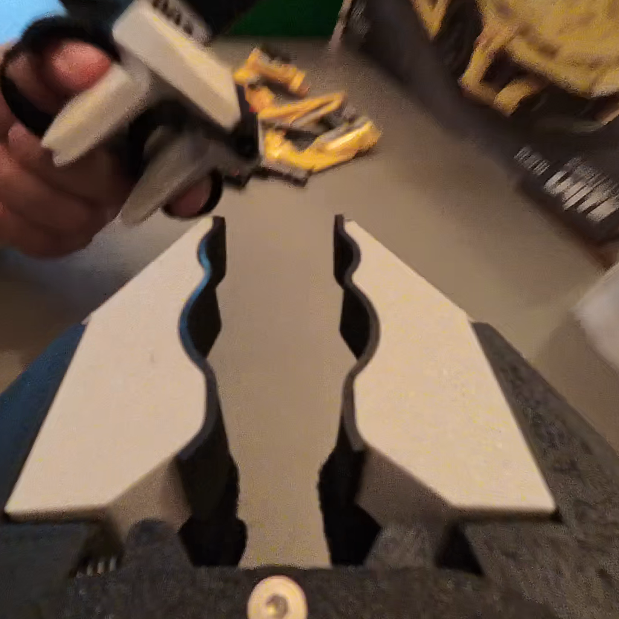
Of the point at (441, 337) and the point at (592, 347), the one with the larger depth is the point at (592, 347).
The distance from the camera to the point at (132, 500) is 65 millimeters.
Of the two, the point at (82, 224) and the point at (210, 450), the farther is the point at (82, 224).
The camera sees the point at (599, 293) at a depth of 322 millimeters.
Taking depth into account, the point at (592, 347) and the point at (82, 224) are 311 millimeters apart.
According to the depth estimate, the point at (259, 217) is 341 millimeters from the camera.
